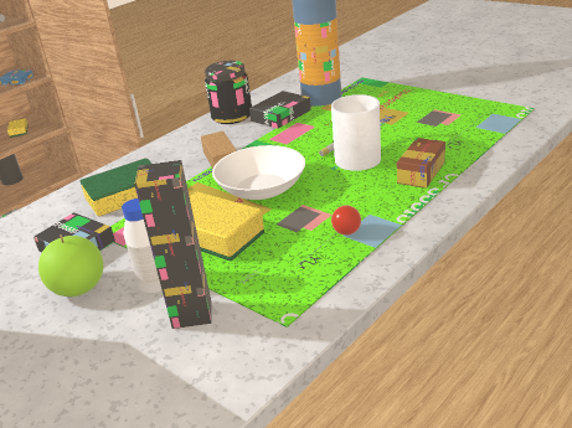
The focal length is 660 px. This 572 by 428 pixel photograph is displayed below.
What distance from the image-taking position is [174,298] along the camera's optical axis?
71.1 centimetres

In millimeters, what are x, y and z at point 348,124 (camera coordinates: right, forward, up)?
(90, 959, 129)

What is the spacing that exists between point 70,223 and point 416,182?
0.485 meters

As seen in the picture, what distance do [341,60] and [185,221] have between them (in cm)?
86.3

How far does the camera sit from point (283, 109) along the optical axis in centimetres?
115.5

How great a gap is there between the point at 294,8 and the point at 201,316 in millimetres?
641

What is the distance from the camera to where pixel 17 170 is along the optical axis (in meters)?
2.571

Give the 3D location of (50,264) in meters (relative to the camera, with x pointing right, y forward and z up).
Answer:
(-0.275, 0.764, -0.059)

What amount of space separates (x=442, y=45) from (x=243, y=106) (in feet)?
1.681

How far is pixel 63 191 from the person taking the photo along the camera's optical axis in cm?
104.3

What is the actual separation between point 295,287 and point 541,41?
3.027 feet

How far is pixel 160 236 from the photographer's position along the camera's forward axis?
2.195ft

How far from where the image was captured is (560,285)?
2.052 metres

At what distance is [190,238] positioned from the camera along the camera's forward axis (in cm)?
67.4

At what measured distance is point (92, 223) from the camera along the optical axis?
2.935 feet

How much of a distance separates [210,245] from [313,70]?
482 mm

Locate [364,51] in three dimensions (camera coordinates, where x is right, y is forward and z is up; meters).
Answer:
(0.171, 1.457, 0.357)

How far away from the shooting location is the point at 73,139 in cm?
249.5
